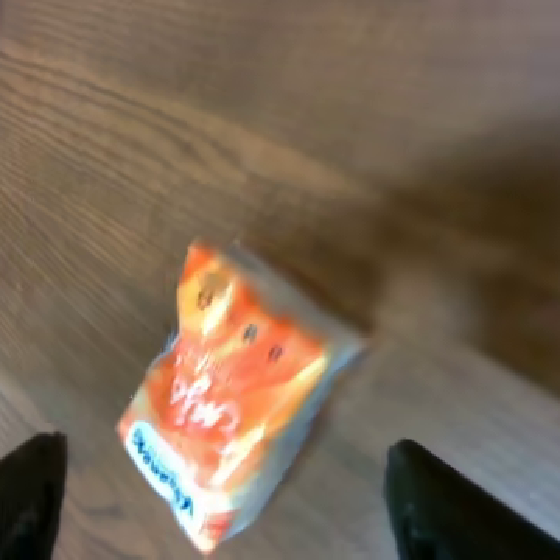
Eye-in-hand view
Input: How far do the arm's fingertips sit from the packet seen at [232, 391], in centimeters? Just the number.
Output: 3.8
